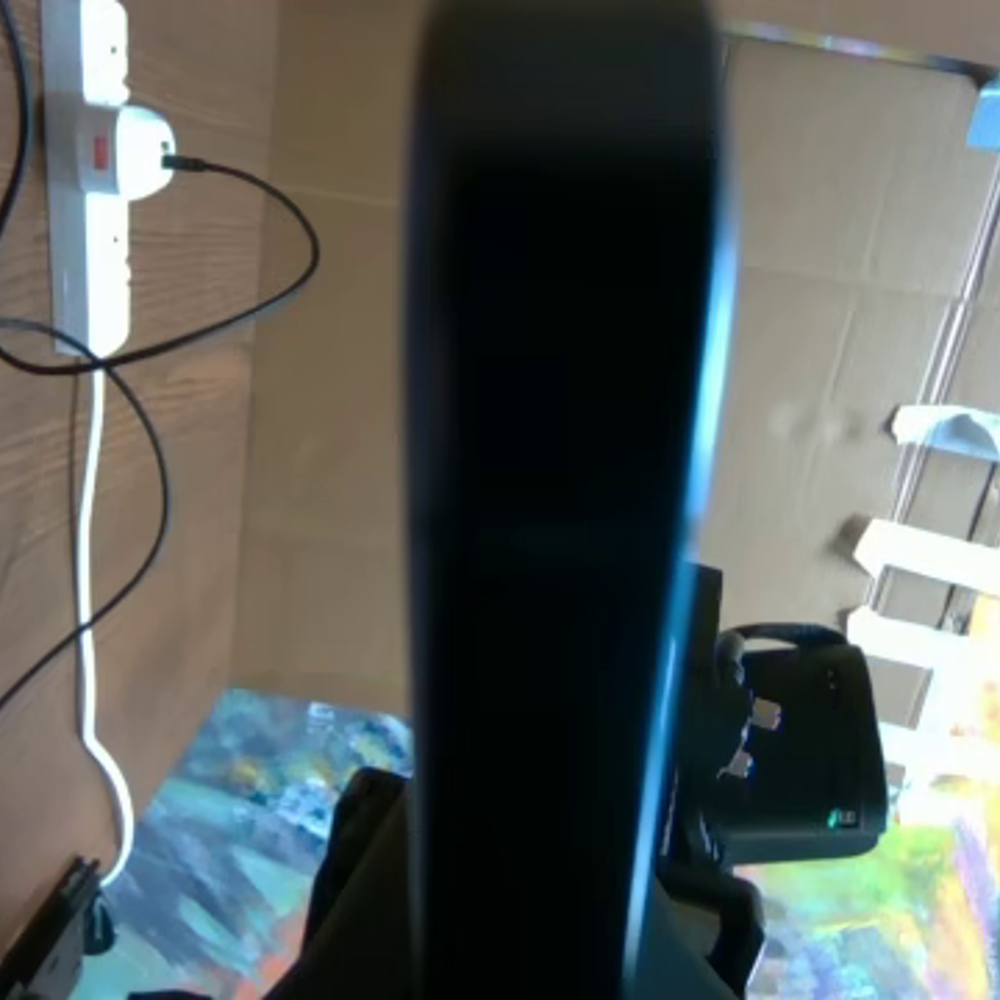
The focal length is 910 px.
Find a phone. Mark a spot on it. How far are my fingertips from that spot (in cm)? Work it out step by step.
Where the fingertips would meet: pixel (470, 821), depth: about 9.5 cm
Phone: pixel (562, 415), depth: about 4.4 cm
Forward = object depth - fingertip depth = 4.4 - 9.5 = -5.1 cm
Right of the fingertips: about 0.5 cm
Down from the fingertips: about -3.8 cm
Total distance = sqrt(forward^2 + right^2 + down^2) = sqrt((-5.1)^2 + 0.5^2 + (-3.8)^2) = 6.4 cm
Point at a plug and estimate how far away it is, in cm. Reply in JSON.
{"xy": [137, 140], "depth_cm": 50.6}
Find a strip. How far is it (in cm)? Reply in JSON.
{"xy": [90, 273], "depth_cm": 54.3}
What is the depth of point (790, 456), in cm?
100.9
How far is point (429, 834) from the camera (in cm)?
5.4
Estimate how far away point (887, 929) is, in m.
1.21
